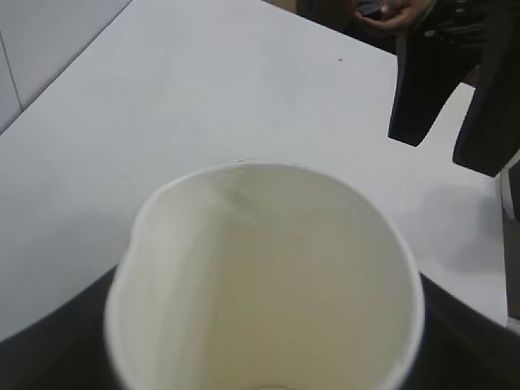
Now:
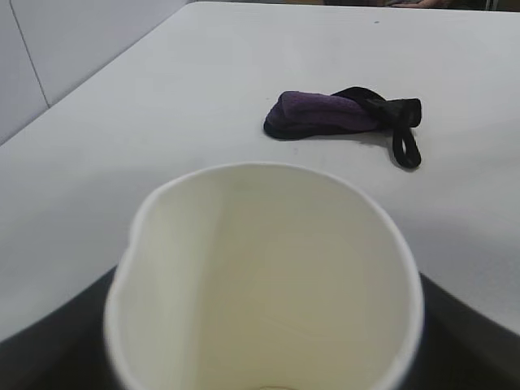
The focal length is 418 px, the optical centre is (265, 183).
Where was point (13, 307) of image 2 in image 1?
out of view
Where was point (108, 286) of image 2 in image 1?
on the gripper
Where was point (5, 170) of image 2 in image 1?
out of view
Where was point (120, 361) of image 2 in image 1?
on the gripper
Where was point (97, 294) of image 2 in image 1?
on the gripper
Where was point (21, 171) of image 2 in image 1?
out of view
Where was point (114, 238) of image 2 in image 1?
hidden
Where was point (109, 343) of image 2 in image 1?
on the gripper
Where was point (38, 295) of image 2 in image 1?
hidden
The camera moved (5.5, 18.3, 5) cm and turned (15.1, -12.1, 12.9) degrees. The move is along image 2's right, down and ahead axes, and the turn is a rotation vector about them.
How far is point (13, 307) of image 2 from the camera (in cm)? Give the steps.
Same point in image 1: out of view, so can't triangulate
Depth: about 24.5 cm
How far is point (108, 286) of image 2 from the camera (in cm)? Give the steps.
Same point in image 1: it moves with the camera, so can't triangulate
Depth: about 9.8 cm
